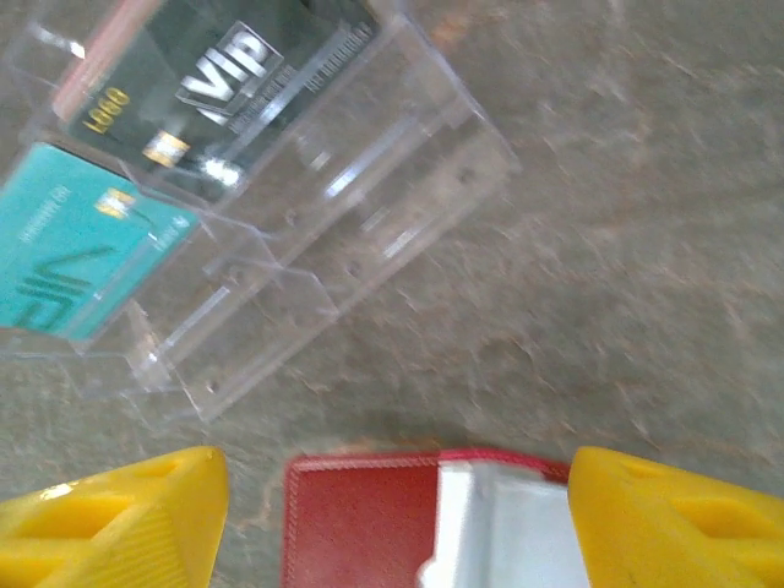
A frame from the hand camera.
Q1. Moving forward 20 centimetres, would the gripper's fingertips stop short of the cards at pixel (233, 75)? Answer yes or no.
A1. No.

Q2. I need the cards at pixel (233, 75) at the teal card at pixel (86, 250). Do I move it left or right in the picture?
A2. left

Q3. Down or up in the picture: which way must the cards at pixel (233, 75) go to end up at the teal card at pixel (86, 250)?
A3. down

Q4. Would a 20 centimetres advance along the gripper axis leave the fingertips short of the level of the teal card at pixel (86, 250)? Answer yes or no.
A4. No.

